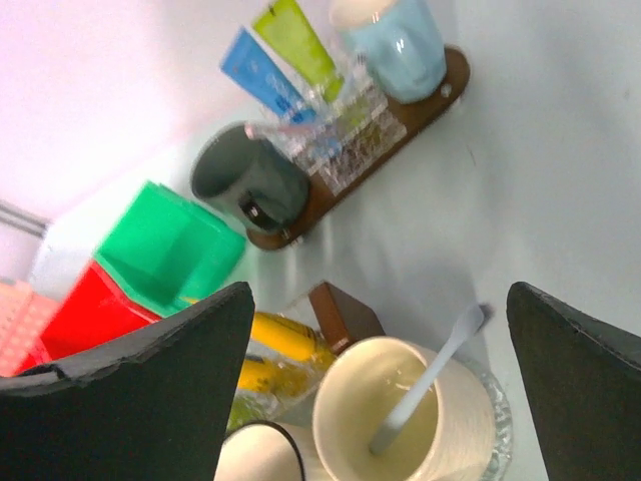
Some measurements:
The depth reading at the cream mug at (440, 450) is 22.8 cm.
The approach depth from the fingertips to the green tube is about 30.3 cm.
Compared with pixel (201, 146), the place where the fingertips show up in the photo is lower.
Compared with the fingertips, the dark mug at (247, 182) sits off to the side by 12.1 cm left.
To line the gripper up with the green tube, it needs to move 8.5 cm left.
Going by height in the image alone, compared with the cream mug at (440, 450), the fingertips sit higher.
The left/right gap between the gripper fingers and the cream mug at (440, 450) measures 3.3 cm right.
